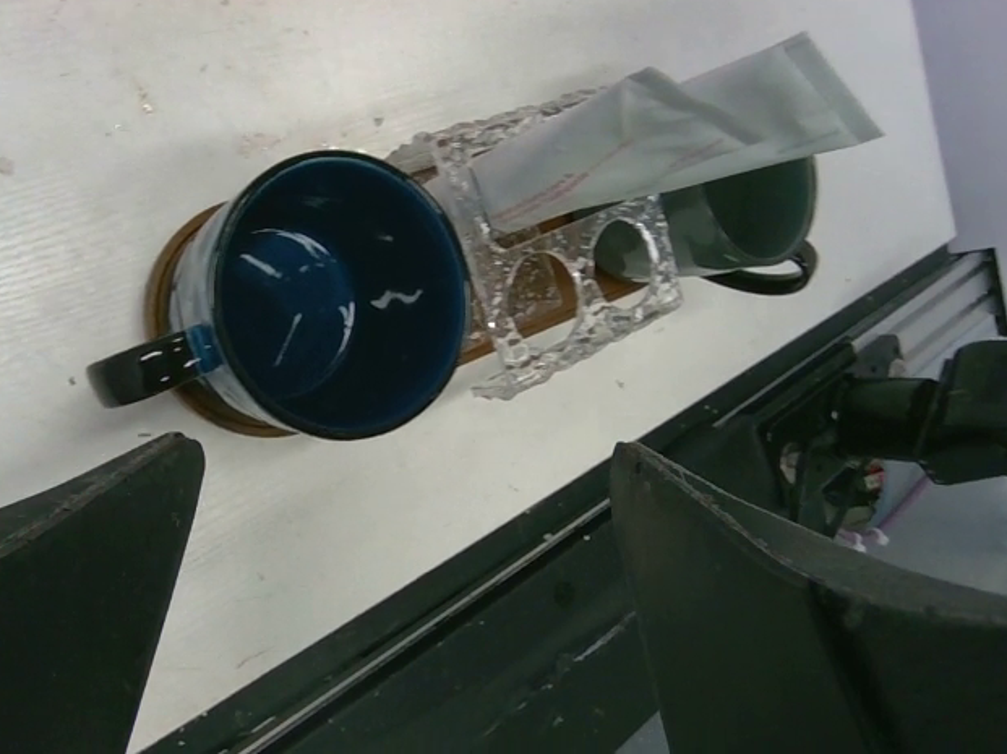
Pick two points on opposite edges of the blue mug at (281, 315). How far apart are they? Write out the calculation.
Physical size ≈ 8.1 cm
Opposite edges: (265, 422), (306, 154)
Size in the image = √((306 − 265)² + (422 − 154)²) = 271 px
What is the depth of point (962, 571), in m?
0.664
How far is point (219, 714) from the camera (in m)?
0.309
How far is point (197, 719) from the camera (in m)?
0.304
